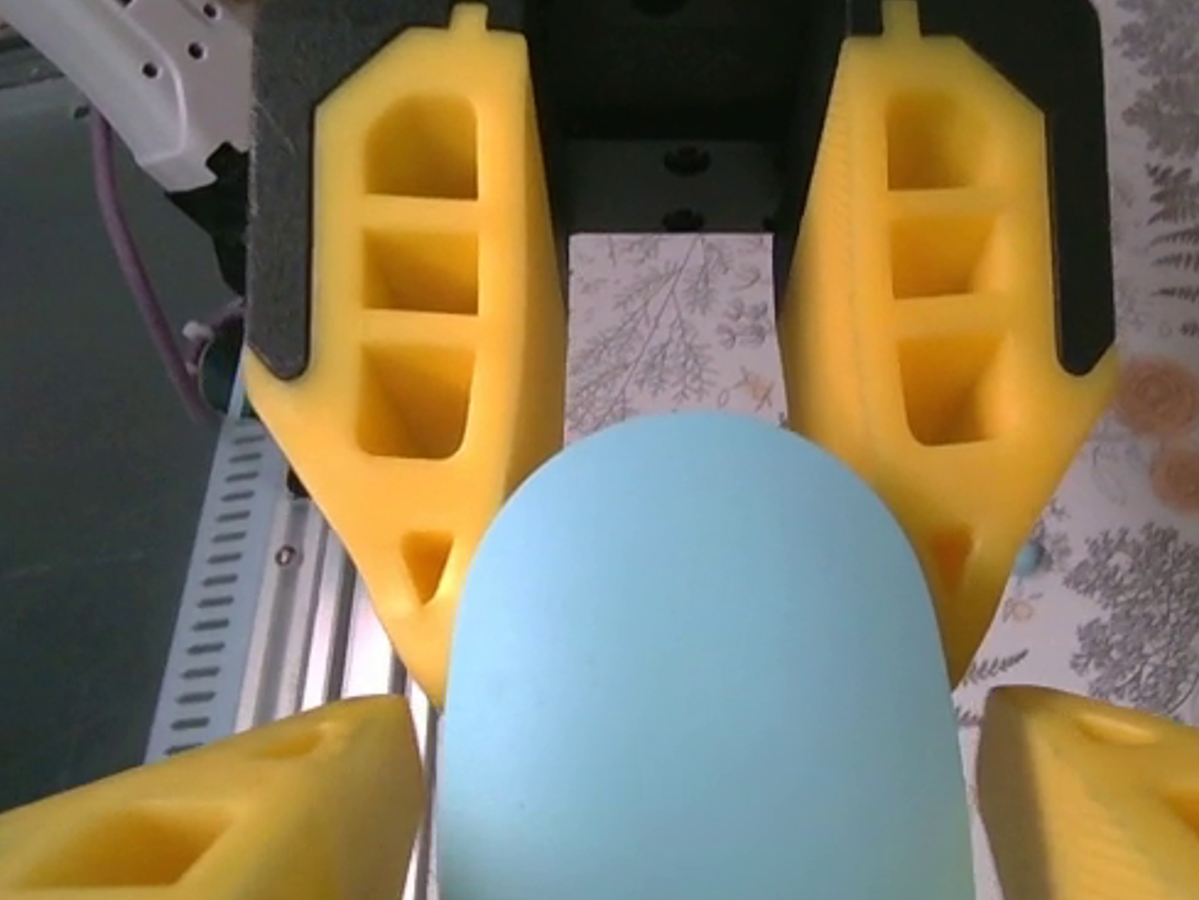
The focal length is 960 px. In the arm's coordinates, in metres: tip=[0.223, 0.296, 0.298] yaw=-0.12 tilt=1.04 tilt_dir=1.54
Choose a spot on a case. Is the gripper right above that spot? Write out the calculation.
Case: pixel (695, 695)
Spot straight below the gripper: (701, 736)
Error right in the picture ≈ 0.002 m
Error up in the picture ≈ -0.004 m
Picture right, in the arm's axes = (cos(yaw), sin(yaw)) = (cos(-0.12), sin(-0.12)) = (0.993, -0.120)
Picture up, in the arm's axes = (-sin(yaw), cos(yaw)) = (0.120, 0.993)
Move = error right × picture right + error up × picture up = 0.002 × (0.993, -0.120) + (-0.004) × (0.120, 0.993) = (0.002, -0.004) m
New position = tip + move = (0.223, 0.296) + (0.002, -0.004) = (0.225, 0.292) m
Distance to move = √(0.002² + (-0.004)²) = 0.004 m
Lined up (within 0.02 m)? 0.004 < 0.02, so yes
